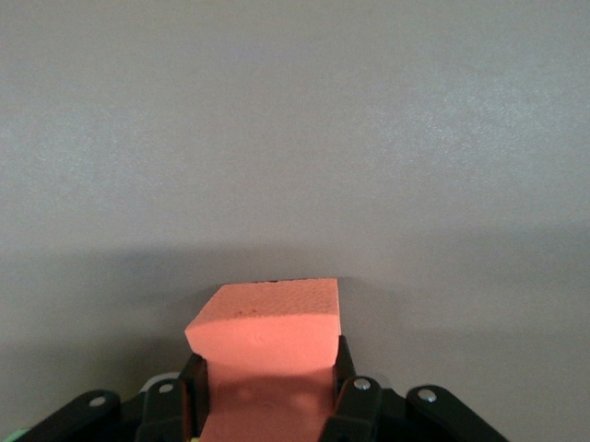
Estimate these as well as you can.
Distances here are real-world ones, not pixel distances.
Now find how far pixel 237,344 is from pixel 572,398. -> 19 cm
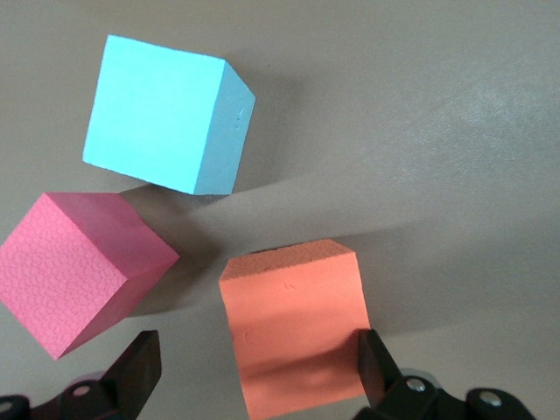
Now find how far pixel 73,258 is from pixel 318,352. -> 12 cm
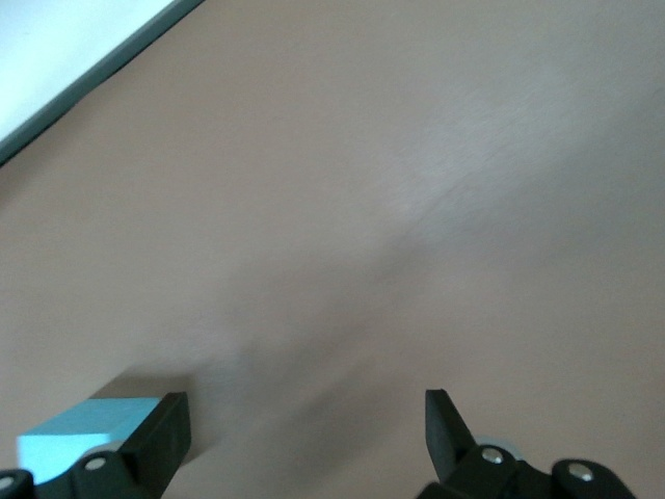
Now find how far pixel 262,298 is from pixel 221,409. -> 9 cm
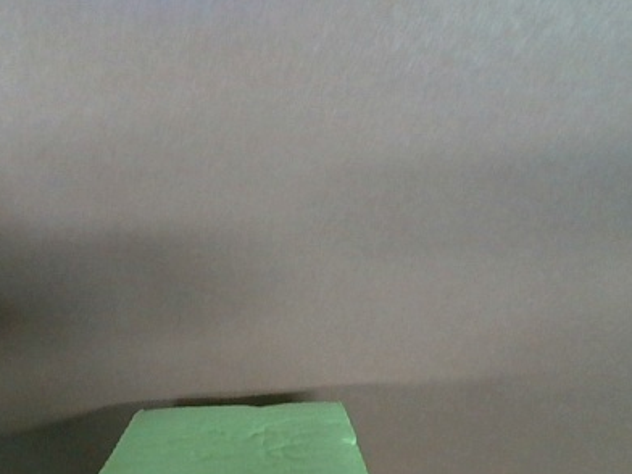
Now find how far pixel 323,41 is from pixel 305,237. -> 6 cm
